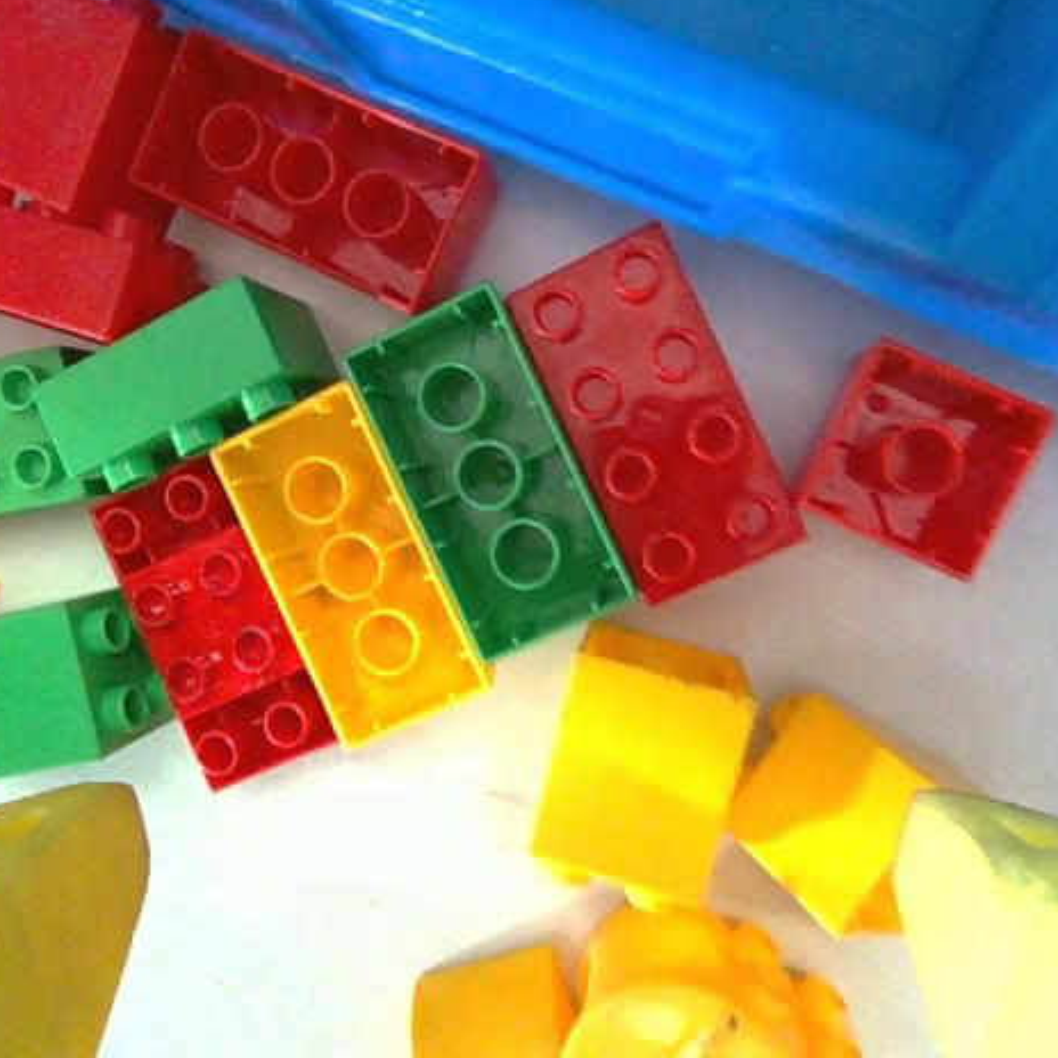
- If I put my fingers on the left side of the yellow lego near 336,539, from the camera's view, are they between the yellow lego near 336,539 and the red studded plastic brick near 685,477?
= no
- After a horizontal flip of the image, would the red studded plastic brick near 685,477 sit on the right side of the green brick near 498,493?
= no
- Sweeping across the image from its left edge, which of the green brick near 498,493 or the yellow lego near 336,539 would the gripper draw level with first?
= the yellow lego
